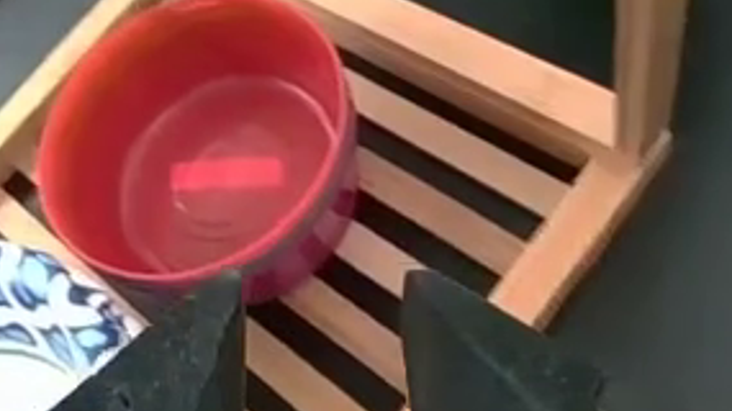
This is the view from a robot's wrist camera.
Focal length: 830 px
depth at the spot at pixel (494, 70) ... 12.4 inches
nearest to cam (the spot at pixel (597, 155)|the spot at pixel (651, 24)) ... the spot at pixel (651, 24)
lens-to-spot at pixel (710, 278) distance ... 11.5 inches
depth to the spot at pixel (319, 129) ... 12.7 inches
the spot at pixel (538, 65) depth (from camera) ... 12.2 inches
